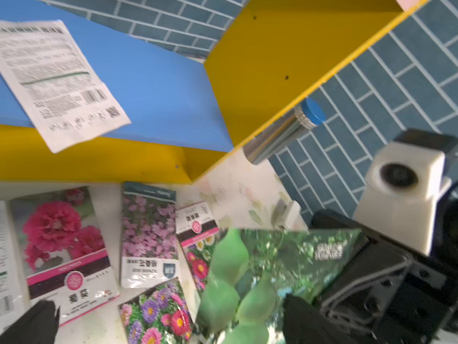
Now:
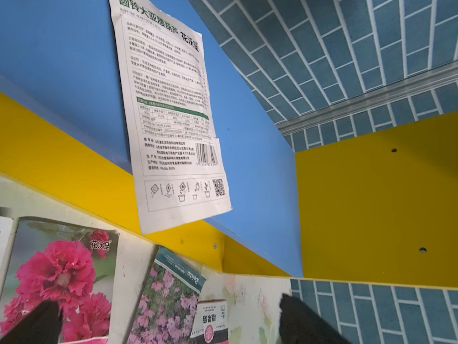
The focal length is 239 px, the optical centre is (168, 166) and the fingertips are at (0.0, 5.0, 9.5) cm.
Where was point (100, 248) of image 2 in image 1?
[76, 198]
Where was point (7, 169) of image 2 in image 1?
out of view
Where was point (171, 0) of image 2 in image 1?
[25, 10]
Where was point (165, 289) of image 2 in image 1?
[140, 207]
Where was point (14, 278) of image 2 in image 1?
[22, 233]
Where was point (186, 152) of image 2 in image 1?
[73, 100]
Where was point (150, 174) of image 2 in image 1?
[47, 121]
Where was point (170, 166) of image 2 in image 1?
[62, 112]
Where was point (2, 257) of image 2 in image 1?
[8, 224]
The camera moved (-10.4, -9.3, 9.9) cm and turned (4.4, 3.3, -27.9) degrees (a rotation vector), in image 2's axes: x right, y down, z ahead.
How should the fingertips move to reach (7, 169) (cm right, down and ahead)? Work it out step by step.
Same point in image 1: out of view, so can't triangulate
Estimated depth ≈ 22.3 cm
Right of the camera = (x − centre x) × depth ÷ focal length = (7 − 168) × 22.3 ÷ 239 = -15.0 cm
Down from the camera = (y − centre y) × depth ÷ focal length = (169 − 166) × 22.3 ÷ 239 = 0.3 cm
From the fingertips = (right, down, depth) − fingertips = (-15.0, 0.3, 22.3) − (0.0, 5.0, 9.5) = (-15.0, -4.7, 12.8) cm
Would the fingertips close on that exact spot? no
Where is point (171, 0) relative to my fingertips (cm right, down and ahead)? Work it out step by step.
Same point in image 1: (25, 10)
Lens distortion: small, but non-square pixels can throw off triangulation
Estimated depth ≈ 22.7 cm
Right of the camera ≈ 0.3 cm
Down from the camera ≈ -14.8 cm
From the fingertips = (right, down, depth) − fingertips = (0.3, -14.8, 22.7) − (0.0, 5.0, 9.5) = (0.3, -19.8, 13.2) cm
Would the fingertips close on that exact spot? no
